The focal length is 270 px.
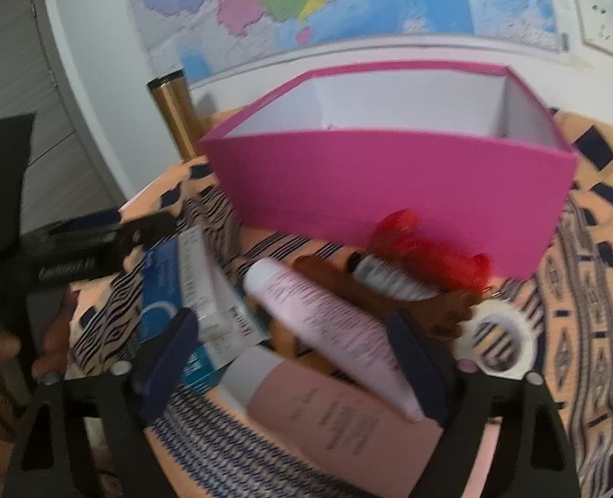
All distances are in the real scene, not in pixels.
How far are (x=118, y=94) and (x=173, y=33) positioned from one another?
49.1 cm

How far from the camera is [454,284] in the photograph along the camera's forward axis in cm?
14.9

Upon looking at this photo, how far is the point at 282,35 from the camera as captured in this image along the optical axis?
0.36 m

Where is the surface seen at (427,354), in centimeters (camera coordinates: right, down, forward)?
(4.0, 3.5, 7.8)

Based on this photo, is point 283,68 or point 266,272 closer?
point 266,272

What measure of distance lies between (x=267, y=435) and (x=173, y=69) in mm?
768

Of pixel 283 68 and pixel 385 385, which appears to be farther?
pixel 283 68

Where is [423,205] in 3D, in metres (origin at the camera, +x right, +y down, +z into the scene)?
(0.075, -0.027, 0.160)

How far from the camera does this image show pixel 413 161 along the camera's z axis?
141 millimetres

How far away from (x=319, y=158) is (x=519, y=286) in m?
0.17

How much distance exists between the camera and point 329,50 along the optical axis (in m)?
0.35

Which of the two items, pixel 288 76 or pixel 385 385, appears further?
pixel 288 76

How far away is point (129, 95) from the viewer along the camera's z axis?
70.1 cm

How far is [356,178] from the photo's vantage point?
0.563ft

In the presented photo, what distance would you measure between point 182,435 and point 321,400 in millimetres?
102

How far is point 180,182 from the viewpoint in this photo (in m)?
0.41

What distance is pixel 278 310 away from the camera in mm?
168

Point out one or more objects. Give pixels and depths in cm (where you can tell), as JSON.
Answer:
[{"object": "empty pink box", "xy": [391, 183], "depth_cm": 16.1}, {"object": "pink tube", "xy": [329, 329], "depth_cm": 14.9}, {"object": "wrapper", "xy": [430, 245], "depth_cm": 15.8}, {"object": "tape roll", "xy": [497, 337], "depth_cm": 13.6}, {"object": "tabletop", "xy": [603, 236]}]
